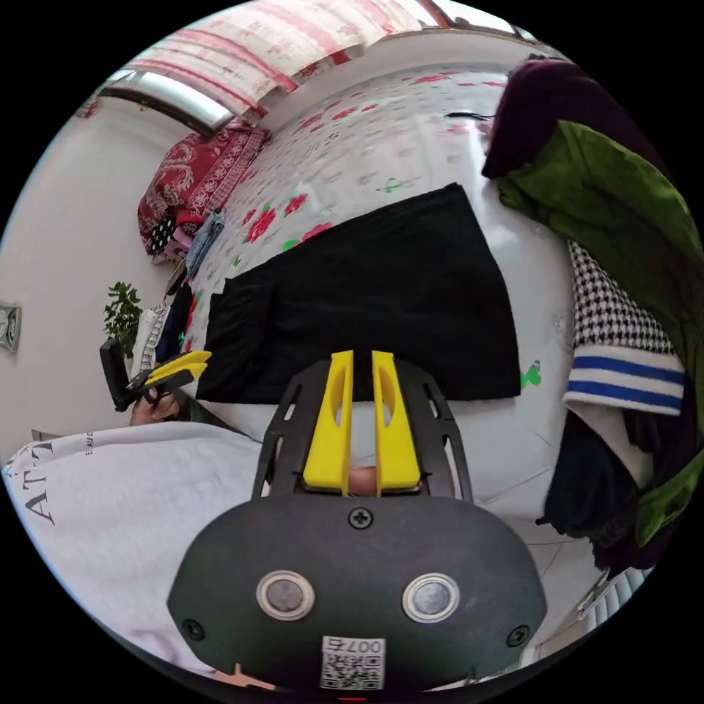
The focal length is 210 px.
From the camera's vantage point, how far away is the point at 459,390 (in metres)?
0.24

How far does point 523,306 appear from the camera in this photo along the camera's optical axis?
21.8 centimetres

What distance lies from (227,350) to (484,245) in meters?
0.64

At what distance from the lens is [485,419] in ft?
0.74

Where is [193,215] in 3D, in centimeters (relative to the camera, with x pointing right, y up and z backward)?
(-115.8, 102.9, -99.8)

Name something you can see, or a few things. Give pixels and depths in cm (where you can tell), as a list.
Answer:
- flowered bed [381,139]
- pants [367,293]: 33.2 cm

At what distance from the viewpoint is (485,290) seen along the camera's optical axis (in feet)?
0.77

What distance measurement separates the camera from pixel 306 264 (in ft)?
1.41

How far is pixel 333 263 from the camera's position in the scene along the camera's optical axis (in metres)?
0.39

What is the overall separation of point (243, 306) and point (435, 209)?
1.711 ft

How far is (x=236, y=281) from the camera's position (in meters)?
0.59

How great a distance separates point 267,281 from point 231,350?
21.4 centimetres

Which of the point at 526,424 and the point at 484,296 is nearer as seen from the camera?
the point at 526,424

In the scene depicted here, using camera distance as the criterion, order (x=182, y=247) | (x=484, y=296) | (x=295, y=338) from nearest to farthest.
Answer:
(x=484, y=296) → (x=295, y=338) → (x=182, y=247)

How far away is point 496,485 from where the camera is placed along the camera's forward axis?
0.20m

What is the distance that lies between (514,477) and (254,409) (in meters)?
0.51

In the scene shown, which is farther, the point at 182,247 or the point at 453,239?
the point at 182,247

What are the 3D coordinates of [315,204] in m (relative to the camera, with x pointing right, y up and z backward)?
(-0.110, 0.446, -0.493)
